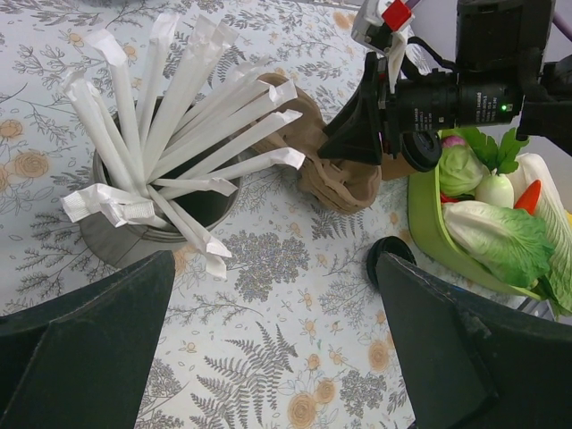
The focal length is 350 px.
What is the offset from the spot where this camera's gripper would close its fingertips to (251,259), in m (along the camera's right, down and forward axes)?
(-0.032, 0.034, 0.285)

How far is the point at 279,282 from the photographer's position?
17.57 inches

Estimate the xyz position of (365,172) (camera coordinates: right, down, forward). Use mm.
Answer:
(115, -61, 466)

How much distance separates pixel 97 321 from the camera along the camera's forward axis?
0.088 metres

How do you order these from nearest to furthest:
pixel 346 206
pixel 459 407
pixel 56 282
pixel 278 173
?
1. pixel 459 407
2. pixel 56 282
3. pixel 346 206
4. pixel 278 173

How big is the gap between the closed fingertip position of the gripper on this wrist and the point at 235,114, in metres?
0.149

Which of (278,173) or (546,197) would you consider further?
(546,197)

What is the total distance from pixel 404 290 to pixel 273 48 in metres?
0.531

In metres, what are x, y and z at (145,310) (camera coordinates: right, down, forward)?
(-0.046, 0.032, 0.119)

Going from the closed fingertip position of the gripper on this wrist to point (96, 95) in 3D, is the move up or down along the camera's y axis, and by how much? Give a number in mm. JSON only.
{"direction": "up", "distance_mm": 87}

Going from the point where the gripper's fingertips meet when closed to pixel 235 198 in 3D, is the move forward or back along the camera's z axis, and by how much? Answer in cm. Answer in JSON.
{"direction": "forward", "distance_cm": 11.5}

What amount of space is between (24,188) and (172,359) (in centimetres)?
21.9

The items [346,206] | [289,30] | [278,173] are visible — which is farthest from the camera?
[289,30]

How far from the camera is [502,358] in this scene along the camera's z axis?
0.067 metres

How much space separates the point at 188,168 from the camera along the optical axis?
0.994 feet

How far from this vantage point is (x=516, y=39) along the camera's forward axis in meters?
0.294

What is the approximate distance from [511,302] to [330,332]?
504 mm

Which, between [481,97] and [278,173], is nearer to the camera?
[481,97]

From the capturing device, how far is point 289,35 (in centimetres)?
58.7

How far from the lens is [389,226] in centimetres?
58.9

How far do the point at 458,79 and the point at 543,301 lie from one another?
0.727 metres

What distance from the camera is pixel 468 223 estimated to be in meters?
0.525

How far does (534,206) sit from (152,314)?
2.218ft

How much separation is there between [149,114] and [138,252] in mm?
110

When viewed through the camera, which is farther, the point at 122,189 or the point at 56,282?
the point at 56,282

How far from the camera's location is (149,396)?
33.5 centimetres

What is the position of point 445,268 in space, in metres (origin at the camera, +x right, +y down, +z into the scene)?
(0.306, 0.093, 0.641)
